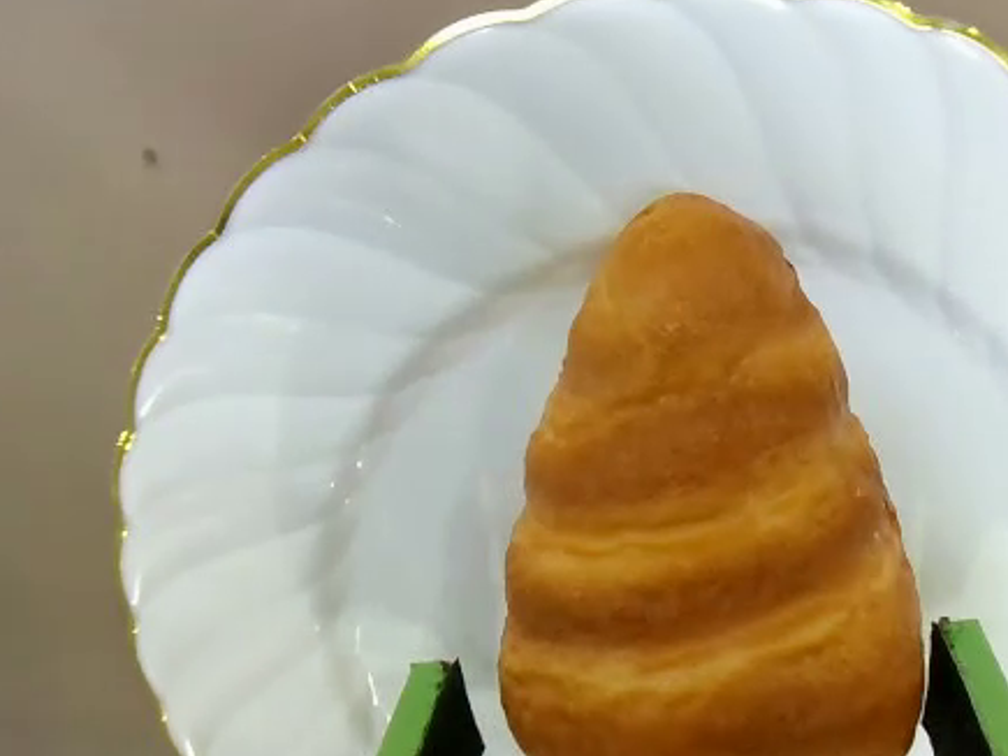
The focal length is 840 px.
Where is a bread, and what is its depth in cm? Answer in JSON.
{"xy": [694, 462], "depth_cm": 11.3}
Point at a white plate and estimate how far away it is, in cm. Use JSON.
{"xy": [320, 420], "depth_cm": 13.4}
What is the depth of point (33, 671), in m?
0.157
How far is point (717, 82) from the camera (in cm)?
11.9
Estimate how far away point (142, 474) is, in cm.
13.1
